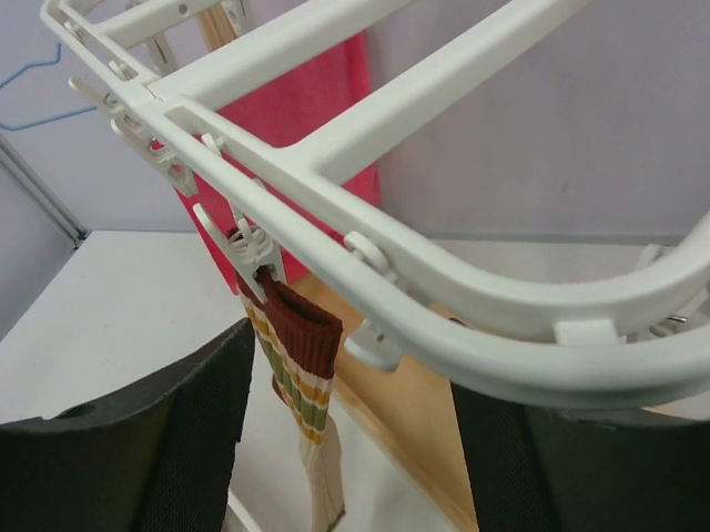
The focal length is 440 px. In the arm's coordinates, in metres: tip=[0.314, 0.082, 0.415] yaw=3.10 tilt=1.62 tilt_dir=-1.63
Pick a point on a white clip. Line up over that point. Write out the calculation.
White clip: at (250, 249)
Where the gripper would land: (347, 327)
Error right in the image ≈ -0.039 m
Error up in the image ≈ 0.038 m
Image right, in the arm's axes = (cos(yaw), sin(yaw)) = (cos(3.10), sin(3.10)) = (-0.999, 0.042)
Image up, in the arm's axes = (-sin(yaw), cos(yaw)) = (-0.042, -0.999)
Move = error right · image right + error up · image up = -0.039 · (-0.999, 0.042) + 0.038 · (-0.042, -0.999) = (0.037, -0.040) m
Target = tip + move = (0.314, 0.082) + (0.037, -0.040) = (0.351, 0.042) m
Length of the move = √(0.037² + (-0.040)²) = 0.054 m
Lined up to begin with (within 0.02 m)? 0.054 ≥ 0.02, so no
